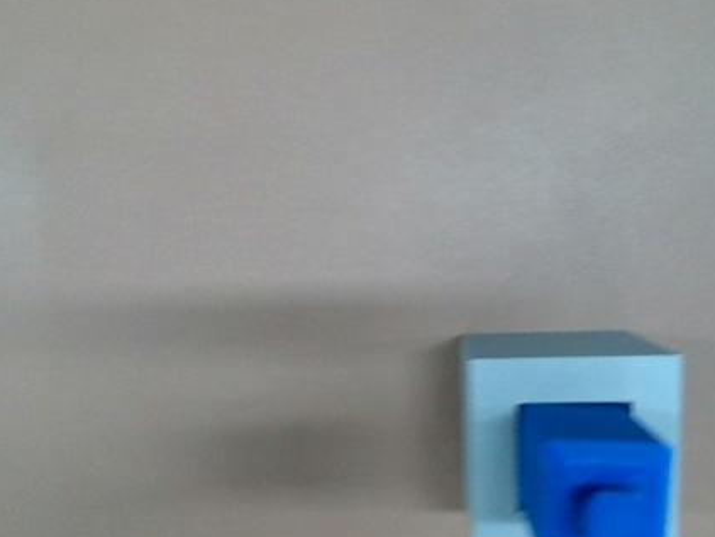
Operator: Let me know the depth of the spot at pixel (680, 112). Report lengths in metres.
Robot: 0.344 m
Operator: What depth would a depth sensor at the camera report for the spot at pixel (202, 256), in metres?
Robot: 0.374 m
Operator: Can you tell how far the spot at pixel (82, 315) is from the camera, in metres?
Robot: 0.383 m
Operator: Depth estimate for the spot at pixel (422, 121), please. Report lengths in metres.
Robot: 0.358 m
